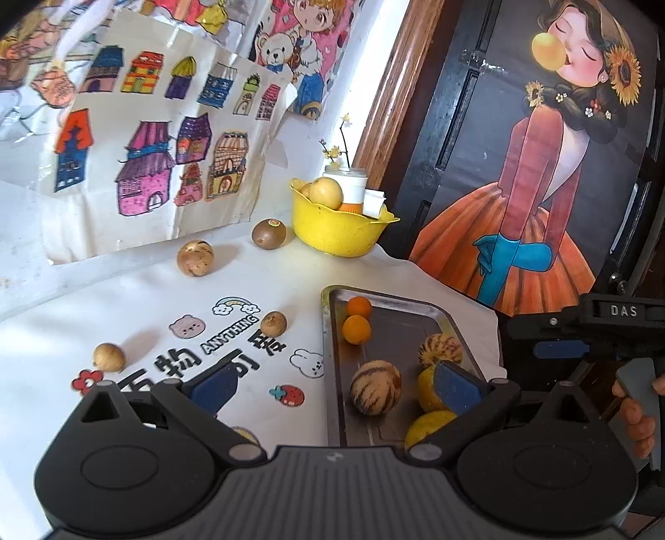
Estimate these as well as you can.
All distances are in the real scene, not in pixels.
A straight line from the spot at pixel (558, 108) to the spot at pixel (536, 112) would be 0.079 meters long.
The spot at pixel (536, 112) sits 0.618 meters from the camera.
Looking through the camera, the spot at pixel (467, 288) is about 0.872 meters away.
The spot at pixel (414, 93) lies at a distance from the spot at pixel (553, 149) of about 0.423 meters.
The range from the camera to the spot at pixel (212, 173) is 0.381 meters.
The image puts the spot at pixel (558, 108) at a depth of 0.585 meters.
